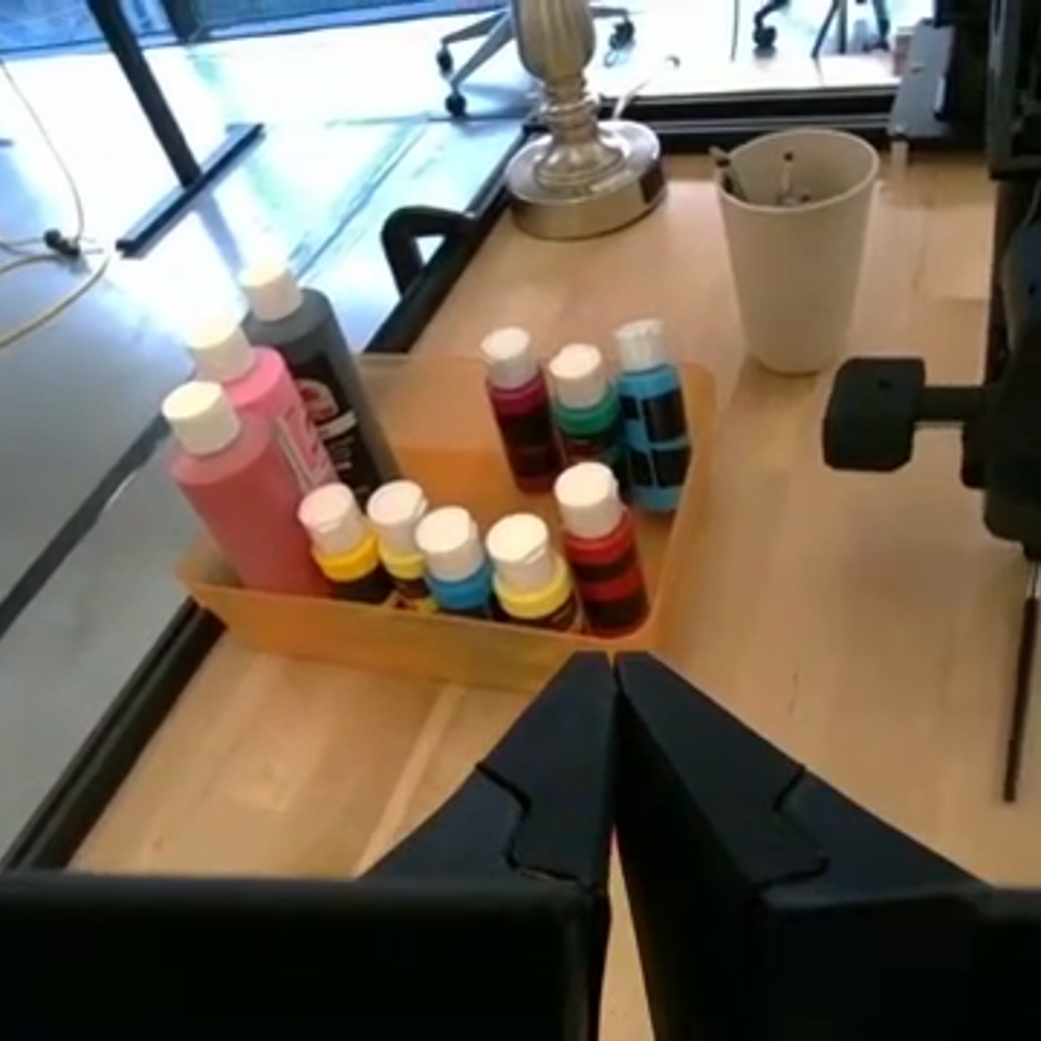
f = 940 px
[request] Any idea how wide the pale round cup is? I need it in centimeters.
[reply] 7.3
[request] Which one is more in the foreground, the orange tray or the pale round cup?
[reply] orange tray
[request] Figure out the length of the pale round cup. I need it in centimeters.
[reply] 13.9
